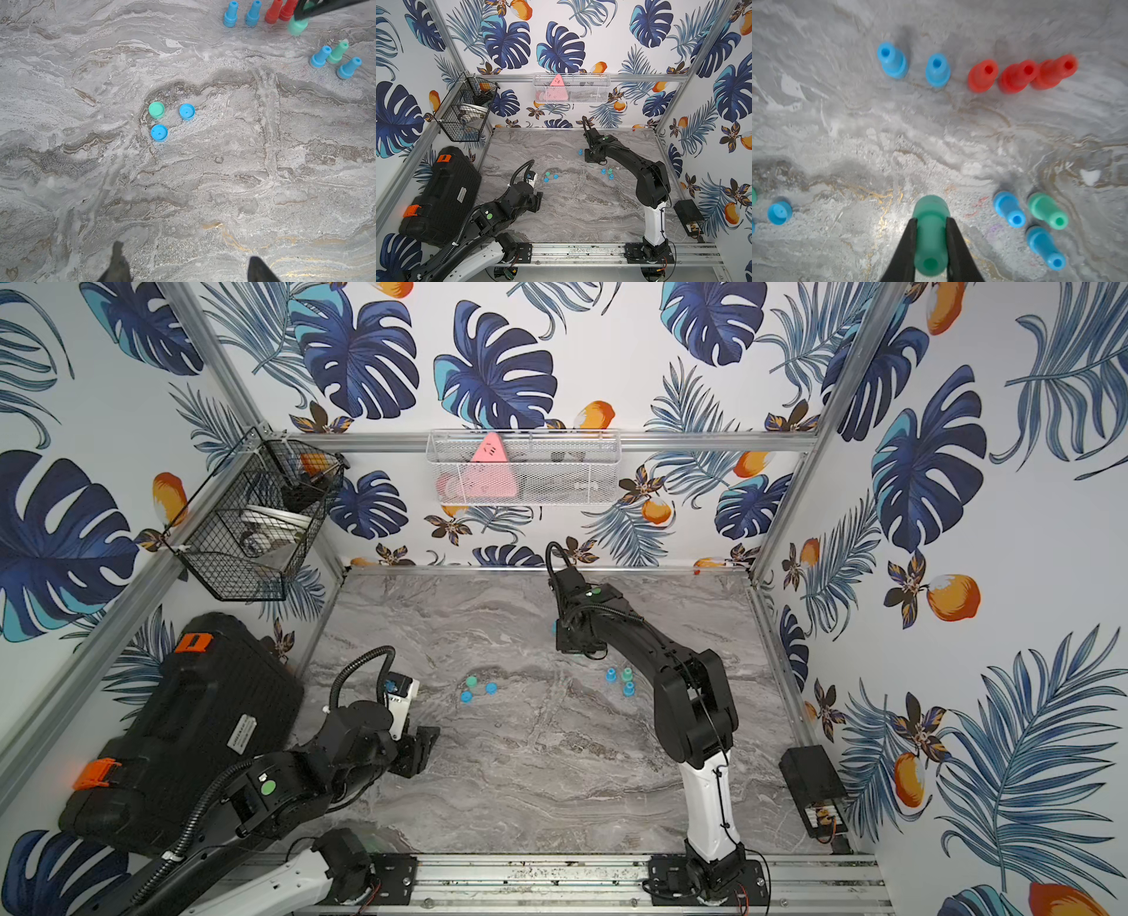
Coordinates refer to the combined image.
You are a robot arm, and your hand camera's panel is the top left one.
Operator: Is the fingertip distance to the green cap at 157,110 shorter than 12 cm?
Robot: no
